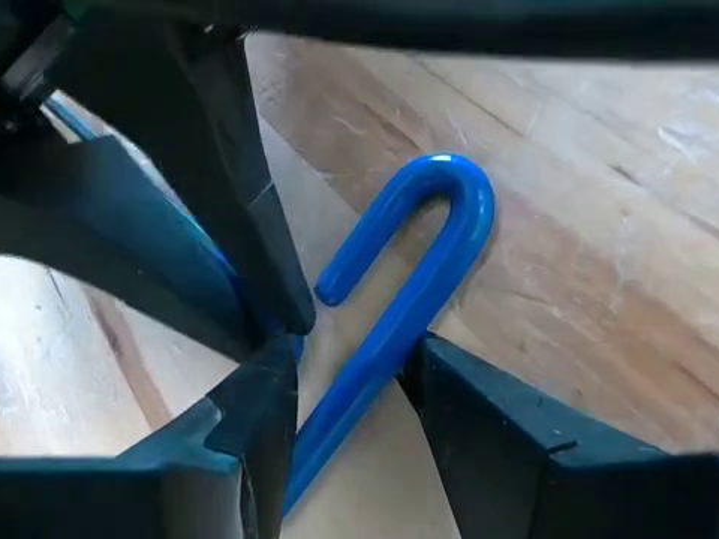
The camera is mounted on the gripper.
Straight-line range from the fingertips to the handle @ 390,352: 6 millimetres.
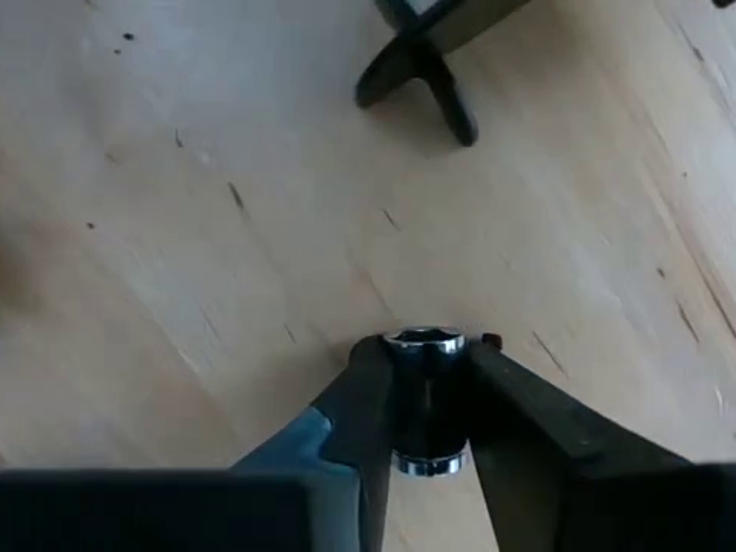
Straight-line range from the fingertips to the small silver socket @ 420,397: 20 millimetres.
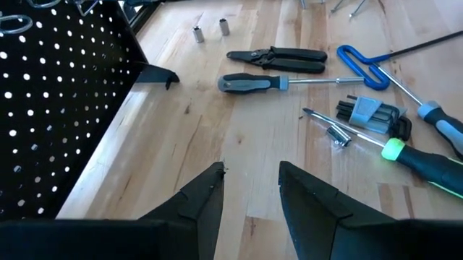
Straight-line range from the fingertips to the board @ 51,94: 265 millimetres.
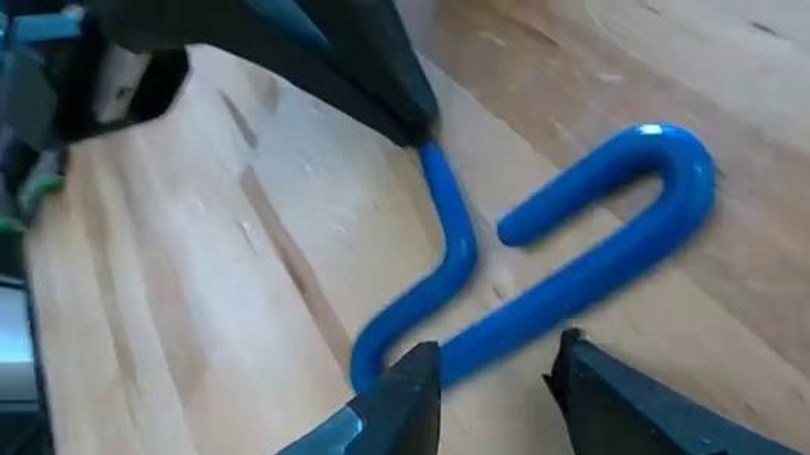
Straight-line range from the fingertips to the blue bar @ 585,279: 25 millimetres.
